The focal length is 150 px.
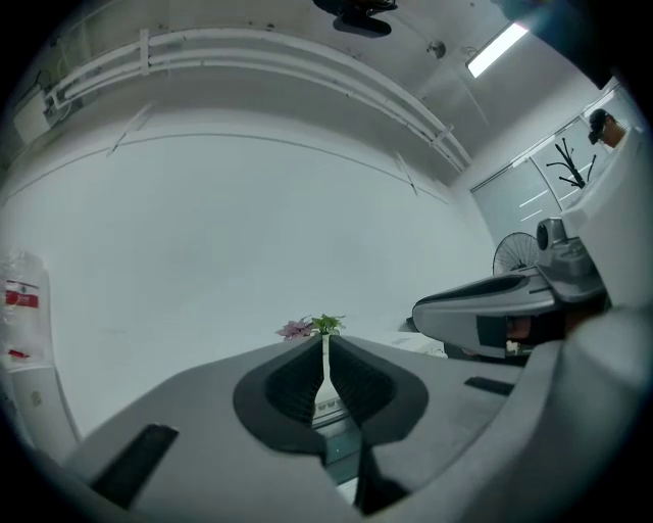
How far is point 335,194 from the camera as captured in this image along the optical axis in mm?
863

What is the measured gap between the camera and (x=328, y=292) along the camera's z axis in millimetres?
655

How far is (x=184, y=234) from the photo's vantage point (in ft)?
1.58

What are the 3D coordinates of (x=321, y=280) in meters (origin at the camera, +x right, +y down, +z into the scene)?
(-0.011, 0.078, 0.661)

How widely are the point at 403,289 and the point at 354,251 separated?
38.5 centimetres

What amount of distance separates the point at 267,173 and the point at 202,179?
332mm

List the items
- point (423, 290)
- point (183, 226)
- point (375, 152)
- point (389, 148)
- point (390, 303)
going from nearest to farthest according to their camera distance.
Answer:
point (183, 226)
point (390, 303)
point (423, 290)
point (375, 152)
point (389, 148)

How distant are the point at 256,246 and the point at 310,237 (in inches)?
9.62

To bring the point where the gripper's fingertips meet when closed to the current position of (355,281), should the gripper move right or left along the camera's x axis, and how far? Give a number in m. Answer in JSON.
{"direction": "right", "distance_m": 0.141}

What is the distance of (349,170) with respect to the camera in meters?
1.01

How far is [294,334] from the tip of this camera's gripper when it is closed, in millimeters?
196

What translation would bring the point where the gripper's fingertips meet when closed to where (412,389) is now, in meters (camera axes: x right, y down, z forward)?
(0.026, -0.004, -0.065)

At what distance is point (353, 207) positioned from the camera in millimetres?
887

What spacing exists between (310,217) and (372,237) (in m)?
0.38

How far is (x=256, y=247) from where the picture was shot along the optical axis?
1.944 ft

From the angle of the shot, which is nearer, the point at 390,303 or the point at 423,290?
the point at 390,303

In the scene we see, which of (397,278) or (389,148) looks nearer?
(397,278)

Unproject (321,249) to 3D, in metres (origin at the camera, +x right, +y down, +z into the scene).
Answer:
(-0.012, -0.059, 0.708)

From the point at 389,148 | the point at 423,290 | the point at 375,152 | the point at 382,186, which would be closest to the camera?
the point at 423,290

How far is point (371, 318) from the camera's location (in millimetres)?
700

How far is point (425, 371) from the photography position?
0.05 m

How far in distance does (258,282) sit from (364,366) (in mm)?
556

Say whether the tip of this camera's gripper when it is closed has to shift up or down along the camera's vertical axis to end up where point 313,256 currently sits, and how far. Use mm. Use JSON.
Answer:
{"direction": "up", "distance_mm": 78}

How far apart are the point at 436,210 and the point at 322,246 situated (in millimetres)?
1507

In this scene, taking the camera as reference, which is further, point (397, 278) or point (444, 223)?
point (444, 223)

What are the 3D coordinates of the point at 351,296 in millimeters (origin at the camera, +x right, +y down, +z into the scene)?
(124, 159, 694)

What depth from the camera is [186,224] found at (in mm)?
496
